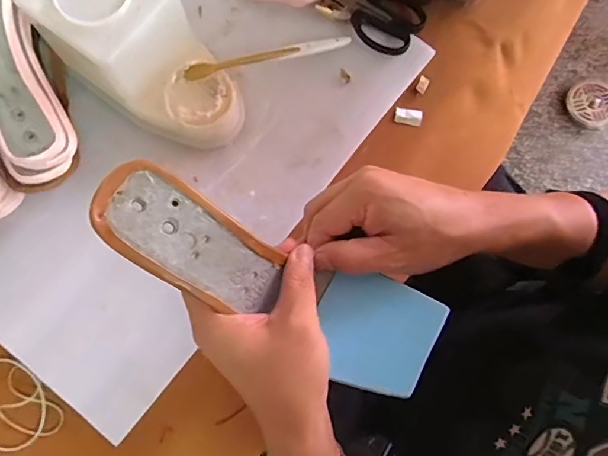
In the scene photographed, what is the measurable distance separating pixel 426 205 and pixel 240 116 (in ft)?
0.78

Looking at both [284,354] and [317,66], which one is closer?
[284,354]

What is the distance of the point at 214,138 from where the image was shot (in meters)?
0.47

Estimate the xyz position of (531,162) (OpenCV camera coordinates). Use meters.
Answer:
(0.603, -0.173, 1.251)

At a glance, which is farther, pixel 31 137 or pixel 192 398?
pixel 192 398

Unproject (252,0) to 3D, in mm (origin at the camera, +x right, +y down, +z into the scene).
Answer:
(-57, -252, 519)

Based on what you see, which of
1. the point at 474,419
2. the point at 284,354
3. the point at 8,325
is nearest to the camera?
the point at 284,354

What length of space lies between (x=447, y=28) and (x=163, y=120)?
0.32 meters

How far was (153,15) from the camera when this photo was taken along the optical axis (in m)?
0.41

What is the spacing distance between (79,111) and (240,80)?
174mm

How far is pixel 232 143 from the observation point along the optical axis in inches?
19.56

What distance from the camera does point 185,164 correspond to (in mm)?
488

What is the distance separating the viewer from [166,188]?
11.10 inches

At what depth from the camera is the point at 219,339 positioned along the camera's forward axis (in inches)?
11.79

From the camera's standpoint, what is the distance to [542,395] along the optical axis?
35.2 centimetres

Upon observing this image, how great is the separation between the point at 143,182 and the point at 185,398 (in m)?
0.26

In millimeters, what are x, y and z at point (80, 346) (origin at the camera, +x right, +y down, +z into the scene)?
(-218, 115, 454)

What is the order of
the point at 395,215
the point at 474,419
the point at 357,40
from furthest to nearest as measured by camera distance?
the point at 357,40
the point at 474,419
the point at 395,215

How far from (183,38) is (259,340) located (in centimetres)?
30.0

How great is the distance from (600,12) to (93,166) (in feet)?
4.73

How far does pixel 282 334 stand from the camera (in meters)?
0.29

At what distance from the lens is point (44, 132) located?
41.3 centimetres

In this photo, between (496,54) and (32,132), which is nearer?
(32,132)
